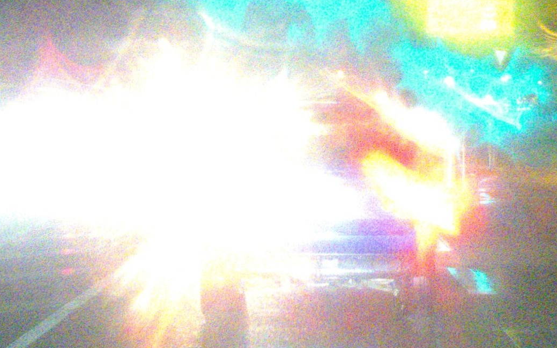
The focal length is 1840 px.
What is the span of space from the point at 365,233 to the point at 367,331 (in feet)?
2.25

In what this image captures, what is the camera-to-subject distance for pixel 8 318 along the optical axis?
14007mm

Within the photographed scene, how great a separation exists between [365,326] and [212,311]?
108cm

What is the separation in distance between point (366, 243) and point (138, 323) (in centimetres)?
174

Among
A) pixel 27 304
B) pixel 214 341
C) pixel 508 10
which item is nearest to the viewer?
pixel 214 341

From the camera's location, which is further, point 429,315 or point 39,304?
point 39,304

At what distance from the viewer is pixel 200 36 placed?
13.0 metres

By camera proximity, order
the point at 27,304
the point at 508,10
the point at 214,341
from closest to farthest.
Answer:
1. the point at 214,341
2. the point at 27,304
3. the point at 508,10

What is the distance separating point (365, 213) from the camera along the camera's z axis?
12988 mm

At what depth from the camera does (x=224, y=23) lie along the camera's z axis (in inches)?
515

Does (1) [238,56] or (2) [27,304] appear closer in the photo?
(1) [238,56]

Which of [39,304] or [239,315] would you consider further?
[39,304]

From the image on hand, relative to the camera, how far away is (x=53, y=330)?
13.5 metres

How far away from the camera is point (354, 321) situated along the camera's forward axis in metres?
12.9

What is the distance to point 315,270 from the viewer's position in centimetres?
1296

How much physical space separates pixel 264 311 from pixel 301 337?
1.07ft

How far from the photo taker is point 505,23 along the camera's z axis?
4351cm

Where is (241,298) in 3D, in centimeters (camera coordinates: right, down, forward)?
(-26, 88, 1307)

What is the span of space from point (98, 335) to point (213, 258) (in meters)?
0.98

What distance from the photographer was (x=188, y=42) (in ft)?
42.6

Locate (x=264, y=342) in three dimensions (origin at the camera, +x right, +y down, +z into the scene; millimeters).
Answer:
(-100, 1177, 12915)

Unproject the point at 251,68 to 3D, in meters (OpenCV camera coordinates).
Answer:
(-0.19, -0.74, 12.94)

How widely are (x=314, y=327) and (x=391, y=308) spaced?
56cm
